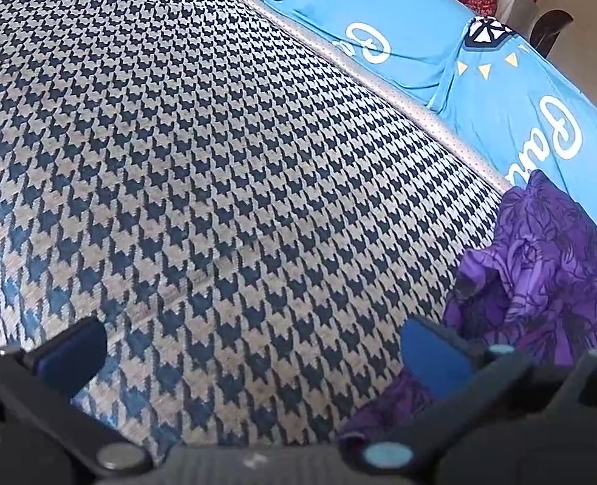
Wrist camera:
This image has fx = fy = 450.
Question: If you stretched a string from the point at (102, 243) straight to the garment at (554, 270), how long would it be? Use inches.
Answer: 14.9 inches.

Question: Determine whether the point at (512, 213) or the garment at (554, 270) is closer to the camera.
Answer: The garment at (554, 270).

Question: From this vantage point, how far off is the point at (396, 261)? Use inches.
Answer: 14.7 inches.

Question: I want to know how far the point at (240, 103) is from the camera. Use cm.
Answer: 43.2 centimeters.

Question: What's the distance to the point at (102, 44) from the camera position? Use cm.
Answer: 40.0 centimeters.

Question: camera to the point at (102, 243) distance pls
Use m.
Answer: 0.251 meters.

